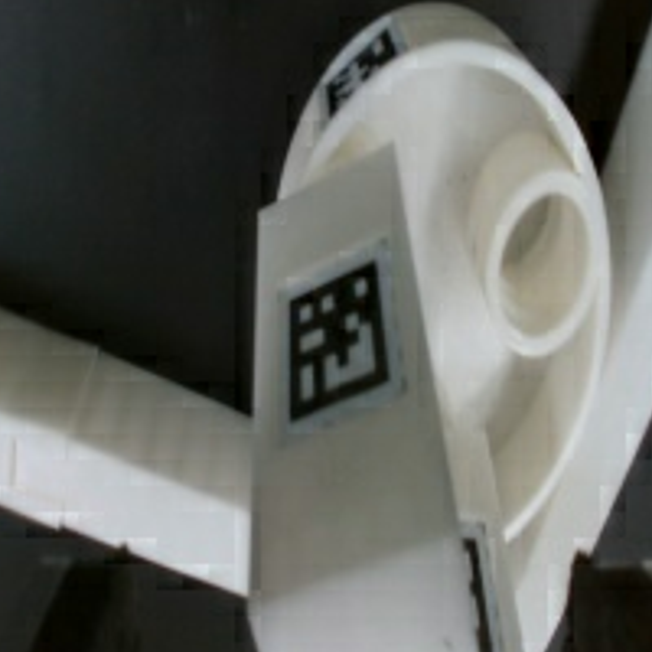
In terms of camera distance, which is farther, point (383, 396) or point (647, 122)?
point (647, 122)

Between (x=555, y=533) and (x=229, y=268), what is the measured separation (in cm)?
12.1

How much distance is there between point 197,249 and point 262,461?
88 mm

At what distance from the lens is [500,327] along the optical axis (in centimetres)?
15.2

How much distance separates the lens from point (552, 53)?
16.0 centimetres

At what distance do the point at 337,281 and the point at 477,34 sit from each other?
60 mm

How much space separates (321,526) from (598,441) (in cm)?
11.7

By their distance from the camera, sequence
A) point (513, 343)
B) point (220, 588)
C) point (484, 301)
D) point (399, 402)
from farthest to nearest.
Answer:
point (220, 588), point (484, 301), point (513, 343), point (399, 402)

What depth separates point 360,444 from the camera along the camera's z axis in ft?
0.30

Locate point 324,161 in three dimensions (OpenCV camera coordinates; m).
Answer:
(0.000, -0.024, 0.136)

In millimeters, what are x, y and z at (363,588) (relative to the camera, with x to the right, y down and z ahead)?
(6, 23, 81)

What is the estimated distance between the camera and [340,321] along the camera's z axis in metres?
0.10

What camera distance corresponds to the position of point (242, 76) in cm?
15.7

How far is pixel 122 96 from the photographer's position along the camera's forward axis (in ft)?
0.52

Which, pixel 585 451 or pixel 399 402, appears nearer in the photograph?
pixel 399 402

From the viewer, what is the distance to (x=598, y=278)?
0.15m

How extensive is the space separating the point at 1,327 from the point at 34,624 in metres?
0.12

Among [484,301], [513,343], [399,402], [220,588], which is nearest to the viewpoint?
[399,402]

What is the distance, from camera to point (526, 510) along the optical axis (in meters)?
0.17

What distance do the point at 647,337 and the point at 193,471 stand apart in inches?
5.55

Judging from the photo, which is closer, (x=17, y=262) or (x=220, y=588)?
(x=17, y=262)

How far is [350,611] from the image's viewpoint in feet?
0.27

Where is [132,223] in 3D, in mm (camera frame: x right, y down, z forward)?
(-64, -19, 169)
